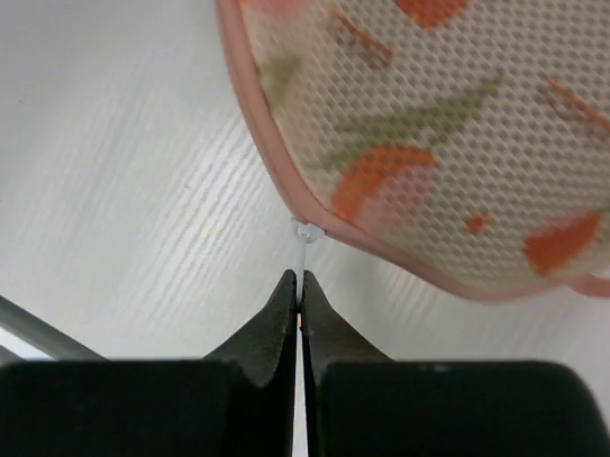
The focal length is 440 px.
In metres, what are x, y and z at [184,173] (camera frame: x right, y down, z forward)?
(-0.057, -0.026, 0.207)

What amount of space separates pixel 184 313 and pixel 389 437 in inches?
7.67

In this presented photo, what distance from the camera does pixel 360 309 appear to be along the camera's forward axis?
0.203 m

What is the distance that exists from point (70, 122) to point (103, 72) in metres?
0.030

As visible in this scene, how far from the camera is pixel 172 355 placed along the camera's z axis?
0.707ft

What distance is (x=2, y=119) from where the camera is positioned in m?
0.215

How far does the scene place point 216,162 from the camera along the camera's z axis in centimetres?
20.5

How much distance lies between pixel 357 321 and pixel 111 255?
12.3 cm

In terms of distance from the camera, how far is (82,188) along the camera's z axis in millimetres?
213

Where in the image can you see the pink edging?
(266,135)

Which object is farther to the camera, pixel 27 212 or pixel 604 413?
pixel 27 212

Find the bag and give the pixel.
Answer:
(485,118)

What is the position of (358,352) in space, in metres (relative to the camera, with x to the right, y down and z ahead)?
(0.010, 0.023, 0.083)

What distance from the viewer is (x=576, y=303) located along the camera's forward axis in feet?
0.630

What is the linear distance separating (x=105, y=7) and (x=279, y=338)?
0.193 metres

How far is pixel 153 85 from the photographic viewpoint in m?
0.205

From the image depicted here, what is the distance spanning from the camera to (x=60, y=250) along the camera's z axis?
0.218 metres
